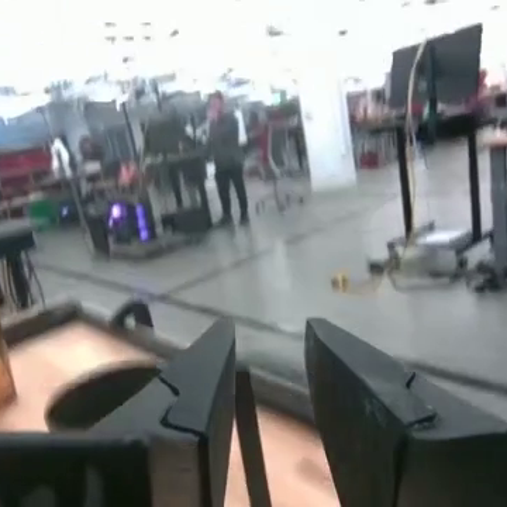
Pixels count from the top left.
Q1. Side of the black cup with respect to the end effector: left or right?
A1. left

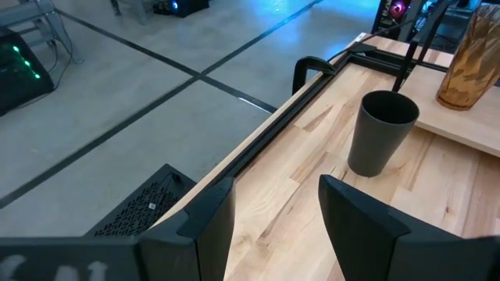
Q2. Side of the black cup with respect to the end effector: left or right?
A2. right

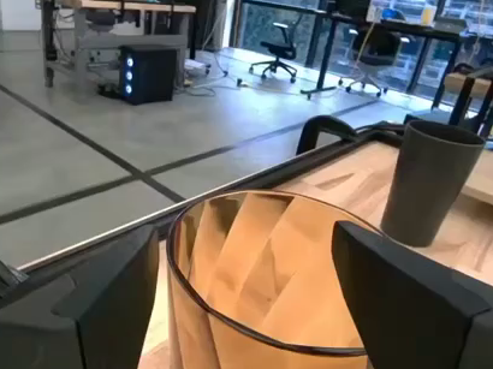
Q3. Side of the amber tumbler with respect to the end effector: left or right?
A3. right

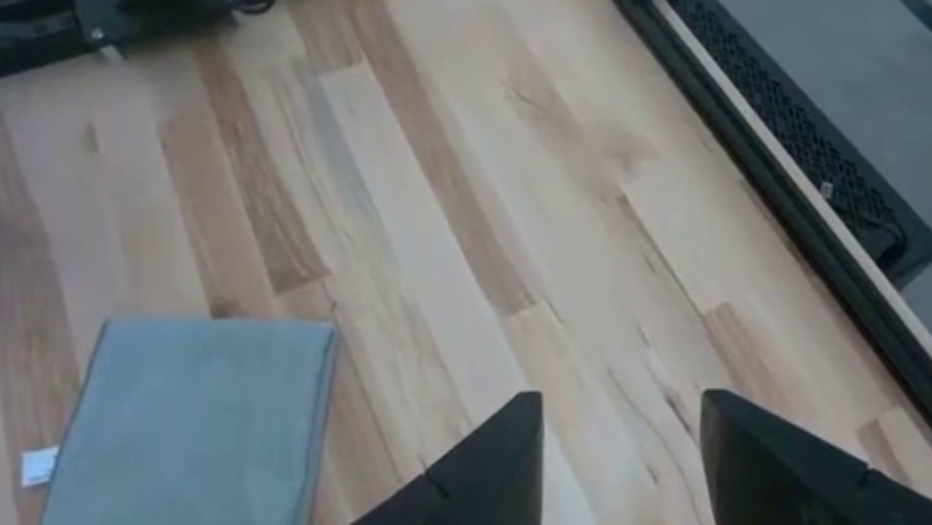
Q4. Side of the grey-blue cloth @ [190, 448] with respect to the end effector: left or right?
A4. left

